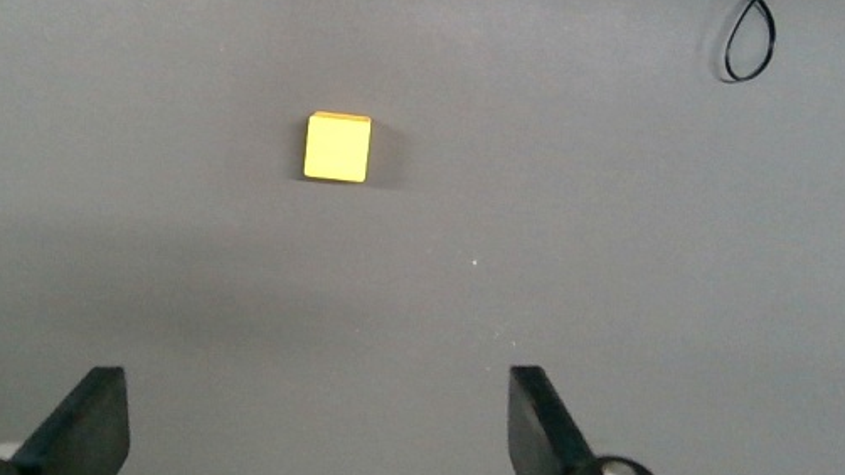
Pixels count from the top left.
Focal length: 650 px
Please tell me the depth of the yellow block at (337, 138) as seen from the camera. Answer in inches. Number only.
20.9
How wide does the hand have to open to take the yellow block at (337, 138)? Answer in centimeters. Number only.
5.1
